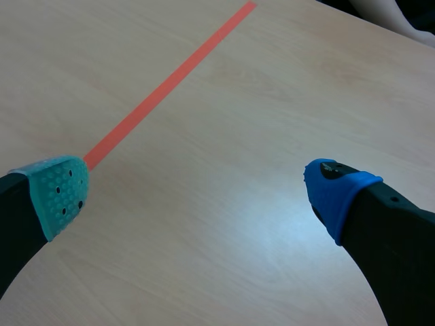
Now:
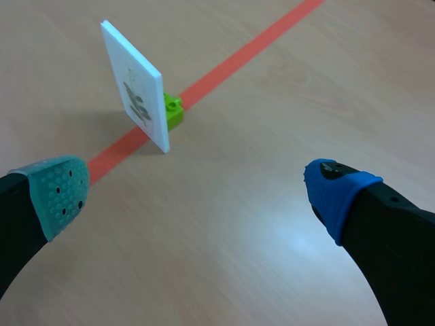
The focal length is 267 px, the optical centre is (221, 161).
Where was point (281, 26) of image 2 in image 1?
[218, 37]
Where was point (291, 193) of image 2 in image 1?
[241, 154]
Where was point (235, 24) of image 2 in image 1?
[182, 39]
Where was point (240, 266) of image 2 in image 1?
[212, 207]
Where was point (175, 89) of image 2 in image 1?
[143, 93]
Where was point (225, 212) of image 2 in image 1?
[195, 173]
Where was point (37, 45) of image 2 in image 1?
[27, 73]
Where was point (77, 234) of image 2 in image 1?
[88, 204]
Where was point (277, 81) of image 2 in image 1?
[220, 77]
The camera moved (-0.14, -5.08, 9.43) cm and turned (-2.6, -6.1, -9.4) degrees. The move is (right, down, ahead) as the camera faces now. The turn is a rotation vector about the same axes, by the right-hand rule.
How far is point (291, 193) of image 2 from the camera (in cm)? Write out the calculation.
In image 1: (241, 154)
Lens distortion: small
Corrected for the turn = (241, 154) rotated by (2.6, 6.1, 9.4) degrees = (272, 147)
Parallax in y = 147 - 193 = -46 px
Pixels from centre = 147 - 161 = -14 px
Depth = (focal length × move down - pixels from centre × move ahead) / parallax = (267 × (-5.08) - (-14) × 9.43) / (-46) = (-1356.36 - (-132.02)) / (-46) = -1224.34 / (-46) = 26.6 cm
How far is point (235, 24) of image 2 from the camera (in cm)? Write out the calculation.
In image 1: (182, 39)
Lens distortion: small
Corrected for the turn = (182, 39) rotated by (2.6, 6.1, 9.4) degrees = (232, 22)
Parallax in x = 232 - 235 = -3 px, too small to triangulate
Depth ≈ 34.8 cm
